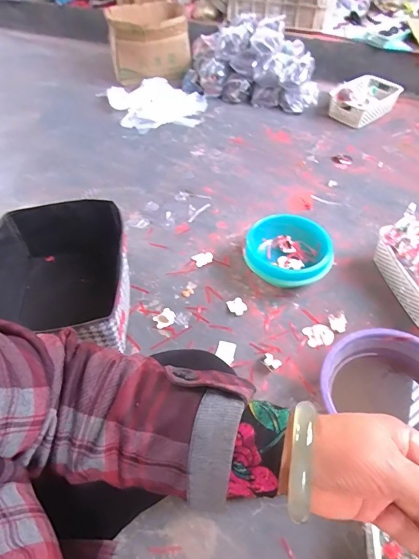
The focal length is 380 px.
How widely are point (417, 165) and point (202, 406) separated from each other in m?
1.465

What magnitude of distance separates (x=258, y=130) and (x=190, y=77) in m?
0.473

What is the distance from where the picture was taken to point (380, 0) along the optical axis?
1944 millimetres

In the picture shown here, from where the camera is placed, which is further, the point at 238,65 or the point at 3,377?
the point at 238,65

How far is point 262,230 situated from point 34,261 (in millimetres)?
658

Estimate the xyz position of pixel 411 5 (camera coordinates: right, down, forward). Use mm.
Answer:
(1033, -1401, 1962)

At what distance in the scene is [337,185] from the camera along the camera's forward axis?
136.2 centimetres

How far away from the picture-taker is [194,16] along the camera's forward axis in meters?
1.866

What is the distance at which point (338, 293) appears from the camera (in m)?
1.042

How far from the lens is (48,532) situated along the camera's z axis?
249mm

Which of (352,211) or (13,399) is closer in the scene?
(13,399)

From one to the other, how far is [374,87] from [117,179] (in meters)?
1.184

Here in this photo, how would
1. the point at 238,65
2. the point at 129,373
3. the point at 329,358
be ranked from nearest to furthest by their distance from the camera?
the point at 129,373 < the point at 329,358 < the point at 238,65

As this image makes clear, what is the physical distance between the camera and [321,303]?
3.333 feet

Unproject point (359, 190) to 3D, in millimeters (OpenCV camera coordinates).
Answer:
(532, -317, 1345)

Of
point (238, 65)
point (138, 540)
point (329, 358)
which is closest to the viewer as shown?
point (138, 540)

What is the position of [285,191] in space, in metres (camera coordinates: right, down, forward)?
(0.266, -0.306, 1.323)

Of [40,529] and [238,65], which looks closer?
[40,529]

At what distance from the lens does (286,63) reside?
1607 millimetres

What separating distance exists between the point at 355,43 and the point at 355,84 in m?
0.206

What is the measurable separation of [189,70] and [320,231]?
3.841 ft

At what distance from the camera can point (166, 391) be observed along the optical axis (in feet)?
0.895

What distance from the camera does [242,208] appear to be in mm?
1272
